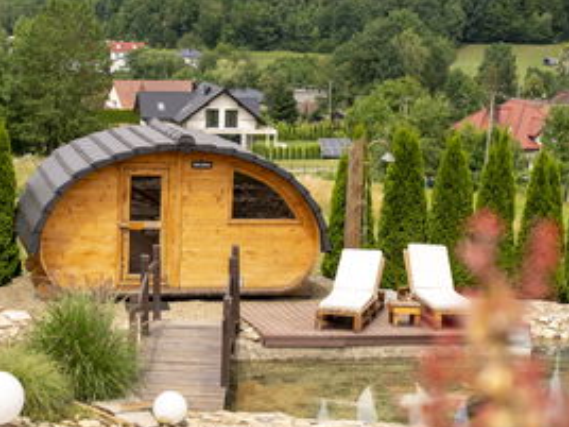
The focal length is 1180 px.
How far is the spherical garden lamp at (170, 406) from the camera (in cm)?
874.2
